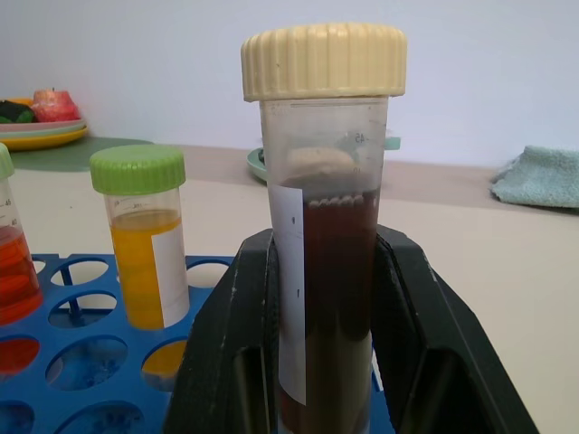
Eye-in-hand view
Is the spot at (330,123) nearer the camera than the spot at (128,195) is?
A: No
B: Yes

B: Yes

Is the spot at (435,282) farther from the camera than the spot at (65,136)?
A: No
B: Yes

A: No

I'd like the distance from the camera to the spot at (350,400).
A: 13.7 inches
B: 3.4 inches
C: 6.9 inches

B: 3.4 inches

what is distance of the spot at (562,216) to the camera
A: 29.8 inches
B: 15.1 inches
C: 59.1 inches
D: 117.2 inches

B: 15.1 inches

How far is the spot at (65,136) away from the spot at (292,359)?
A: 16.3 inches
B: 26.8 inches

B: 26.8 inches

